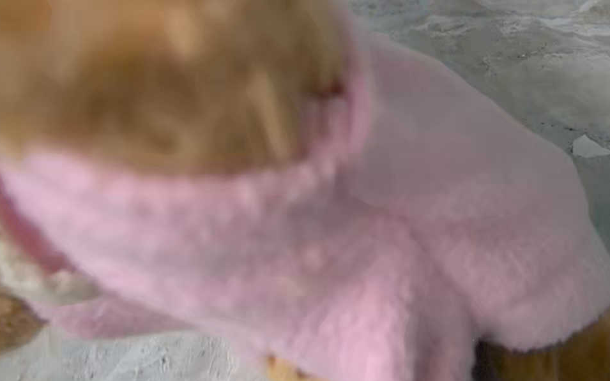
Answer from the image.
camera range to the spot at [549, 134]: 224 millimetres
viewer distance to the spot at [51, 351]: 275 millimetres
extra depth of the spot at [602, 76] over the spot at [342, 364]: 154 millimetres
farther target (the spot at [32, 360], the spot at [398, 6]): the spot at [398, 6]
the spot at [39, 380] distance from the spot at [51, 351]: 12 millimetres
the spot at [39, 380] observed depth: 269 millimetres
